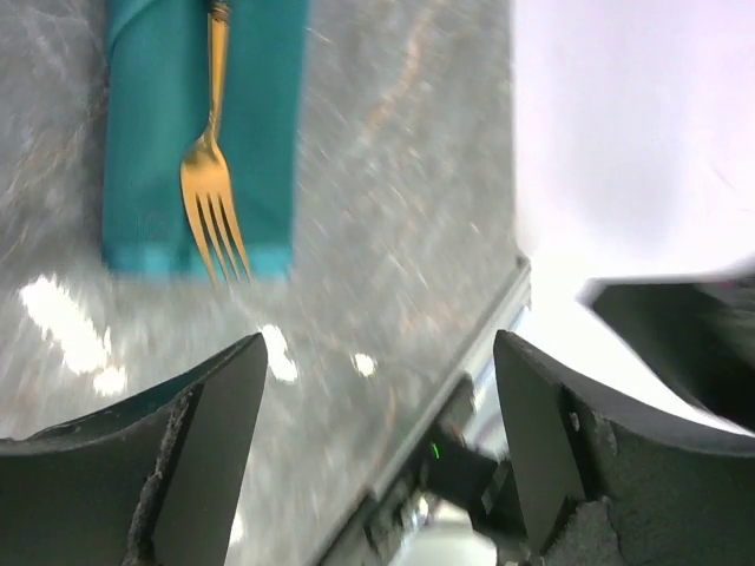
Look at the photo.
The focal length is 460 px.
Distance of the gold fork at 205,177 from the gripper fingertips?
10.9 centimeters.
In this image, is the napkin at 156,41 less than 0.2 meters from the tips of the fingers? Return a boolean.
True
